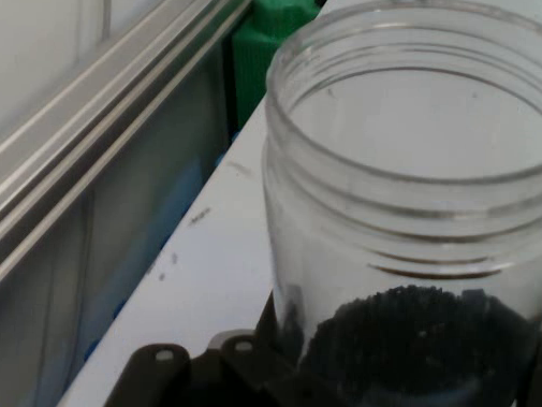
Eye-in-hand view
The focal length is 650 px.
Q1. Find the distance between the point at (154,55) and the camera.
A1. 59.6 centimeters

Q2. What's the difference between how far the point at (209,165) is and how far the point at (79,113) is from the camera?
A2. 45.7 centimeters

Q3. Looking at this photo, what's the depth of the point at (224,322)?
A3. 35.1 centimeters

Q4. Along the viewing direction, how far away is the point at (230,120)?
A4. 94.5 centimeters

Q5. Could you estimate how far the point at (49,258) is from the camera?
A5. 64.4 centimeters

